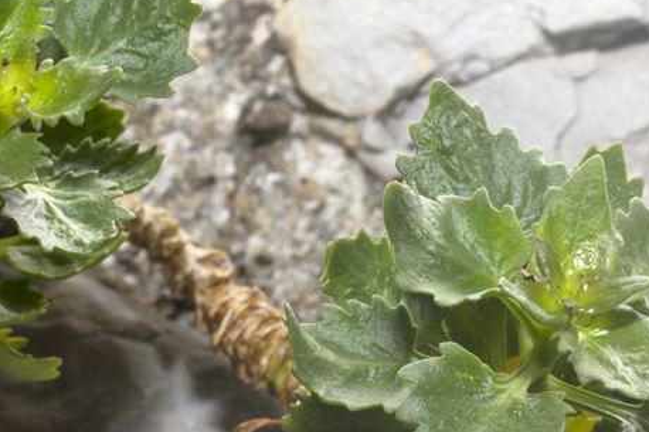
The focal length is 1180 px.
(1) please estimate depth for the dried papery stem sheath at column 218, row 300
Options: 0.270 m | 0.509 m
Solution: 0.270 m
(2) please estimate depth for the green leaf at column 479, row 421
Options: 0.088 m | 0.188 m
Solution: 0.188 m
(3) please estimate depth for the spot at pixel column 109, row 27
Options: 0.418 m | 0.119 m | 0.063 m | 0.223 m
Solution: 0.223 m
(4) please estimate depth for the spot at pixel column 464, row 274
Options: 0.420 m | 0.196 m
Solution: 0.196 m
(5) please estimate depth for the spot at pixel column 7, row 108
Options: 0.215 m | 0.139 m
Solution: 0.215 m
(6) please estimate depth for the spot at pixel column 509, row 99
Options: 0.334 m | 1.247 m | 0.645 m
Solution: 0.334 m
